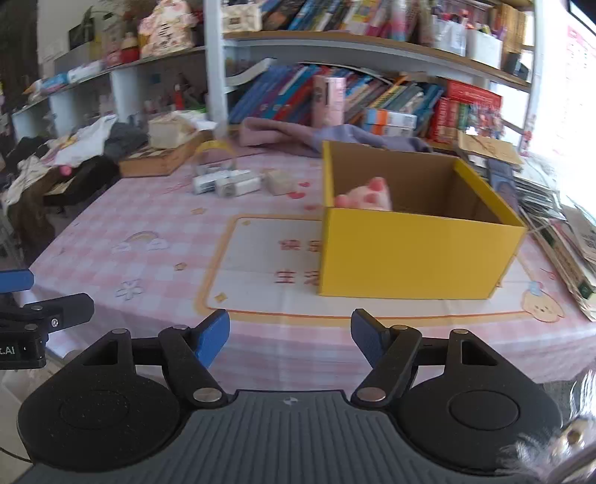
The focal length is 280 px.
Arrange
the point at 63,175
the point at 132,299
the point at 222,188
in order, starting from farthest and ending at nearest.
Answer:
the point at 63,175 > the point at 222,188 > the point at 132,299

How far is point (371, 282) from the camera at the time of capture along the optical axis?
0.983ft

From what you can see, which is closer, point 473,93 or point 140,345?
point 140,345

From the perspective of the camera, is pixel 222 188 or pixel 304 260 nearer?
pixel 304 260

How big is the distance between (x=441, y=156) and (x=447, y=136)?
0.474m

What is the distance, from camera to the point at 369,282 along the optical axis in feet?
0.984

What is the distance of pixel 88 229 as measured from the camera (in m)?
0.429

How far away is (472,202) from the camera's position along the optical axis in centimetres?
35.0

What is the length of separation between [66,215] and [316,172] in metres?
1.199

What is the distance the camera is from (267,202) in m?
0.486

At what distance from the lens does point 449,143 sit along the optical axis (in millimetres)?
731

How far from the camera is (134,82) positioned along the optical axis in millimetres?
788

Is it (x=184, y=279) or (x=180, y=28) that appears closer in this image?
(x=184, y=279)

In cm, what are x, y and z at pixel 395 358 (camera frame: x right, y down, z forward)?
(3.0, 3.1, 7.1)

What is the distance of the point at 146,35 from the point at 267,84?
0.396 meters

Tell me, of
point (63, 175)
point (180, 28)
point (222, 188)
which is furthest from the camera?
point (63, 175)

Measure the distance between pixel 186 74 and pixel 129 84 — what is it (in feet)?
0.739

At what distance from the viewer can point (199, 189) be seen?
0.502 m

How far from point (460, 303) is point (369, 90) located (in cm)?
64.0

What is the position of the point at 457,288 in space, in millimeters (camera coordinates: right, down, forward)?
(205, 49, 293)

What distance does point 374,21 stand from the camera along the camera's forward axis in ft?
1.788

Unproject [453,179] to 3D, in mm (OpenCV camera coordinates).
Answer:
(282, -118, 409)

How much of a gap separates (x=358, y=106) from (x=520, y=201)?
0.508 meters
